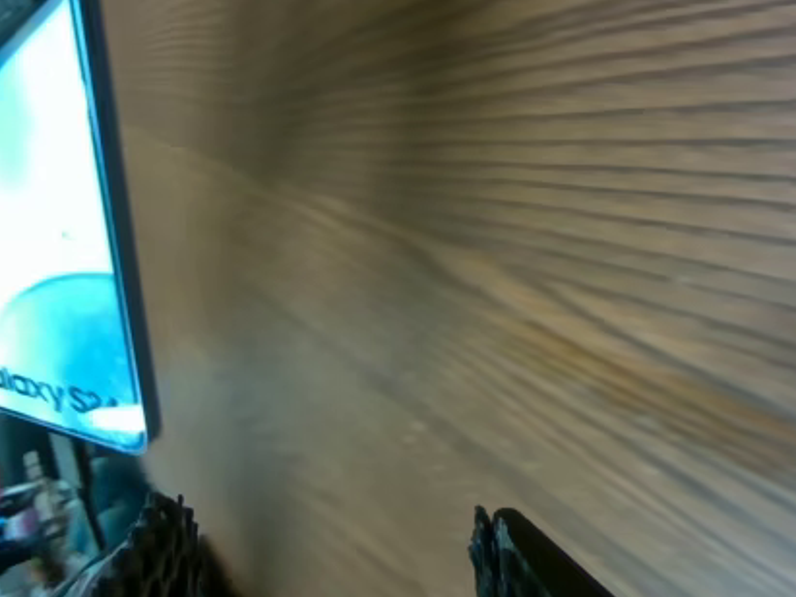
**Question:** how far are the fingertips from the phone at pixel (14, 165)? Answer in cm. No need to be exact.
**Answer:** About 12 cm straight-line.

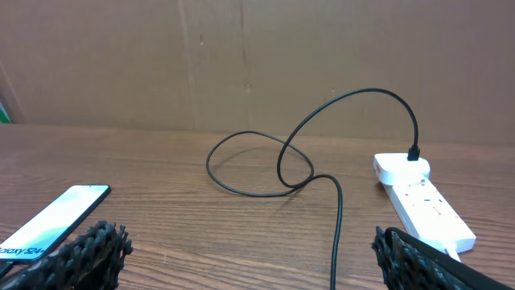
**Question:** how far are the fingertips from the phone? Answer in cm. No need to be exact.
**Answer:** About 40 cm straight-line.

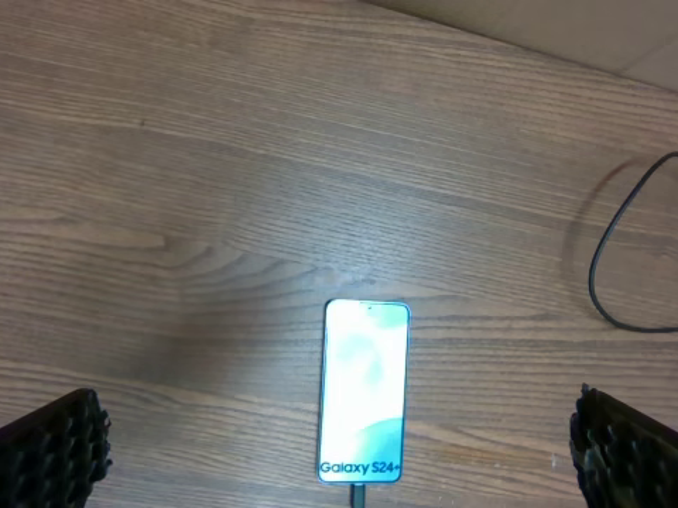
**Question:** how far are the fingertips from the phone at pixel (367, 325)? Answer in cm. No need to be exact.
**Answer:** About 31 cm straight-line.

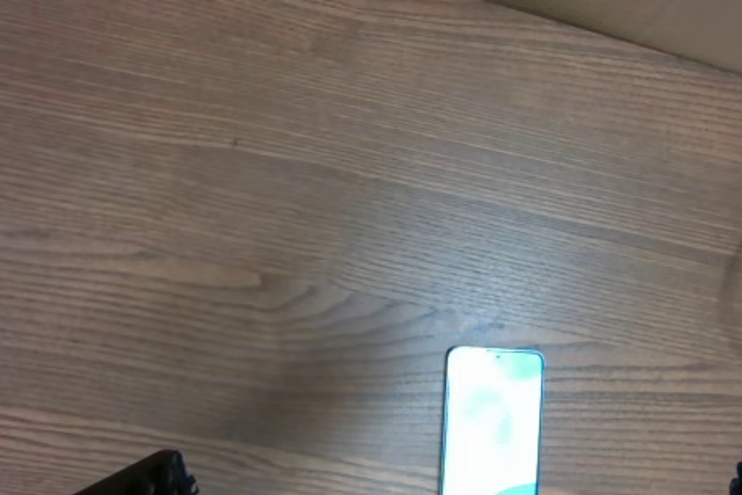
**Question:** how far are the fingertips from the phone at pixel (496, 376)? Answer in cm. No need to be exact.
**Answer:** About 31 cm straight-line.

